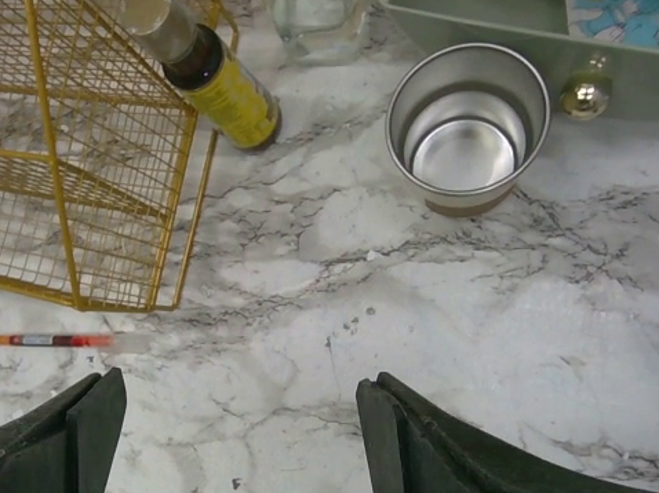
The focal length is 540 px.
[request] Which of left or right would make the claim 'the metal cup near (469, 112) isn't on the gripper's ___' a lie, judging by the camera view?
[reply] right
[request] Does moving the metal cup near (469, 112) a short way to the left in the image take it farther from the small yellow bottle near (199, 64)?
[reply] no
